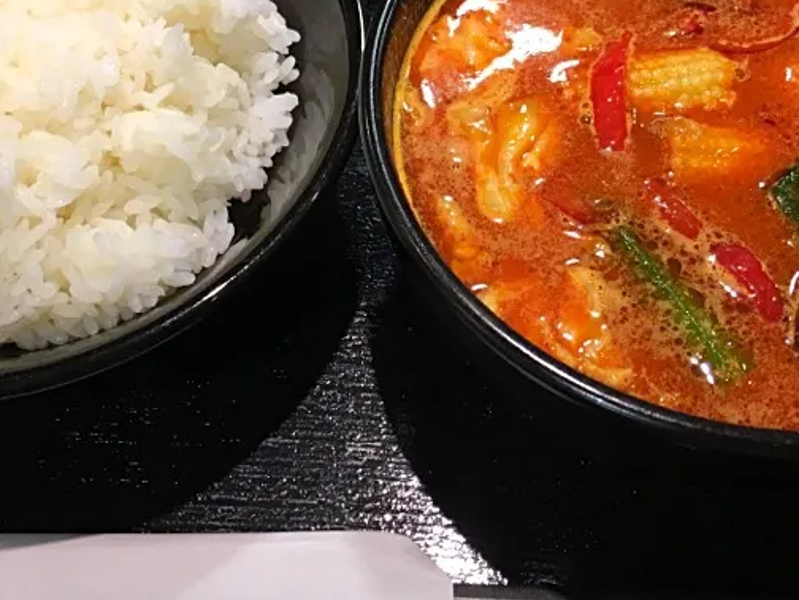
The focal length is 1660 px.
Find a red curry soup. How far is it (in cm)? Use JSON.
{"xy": [753, 159], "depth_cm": 39.8}
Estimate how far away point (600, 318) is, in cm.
37.5
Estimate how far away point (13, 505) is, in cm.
39.5
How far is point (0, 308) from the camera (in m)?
0.400
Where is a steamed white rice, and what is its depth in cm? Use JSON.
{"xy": [7, 129], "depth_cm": 41.3}
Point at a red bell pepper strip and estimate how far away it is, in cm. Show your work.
Location: (722, 253)
Opposite edges: (647, 183), (783, 311)
Span in the image = √((783 - 647)² + (311 - 183)²) = 187 px
Real span ≈ 4.3 cm
Depth = focal length · real span / span in the image = 1660 · 4.3 / 187 = 38.2 cm
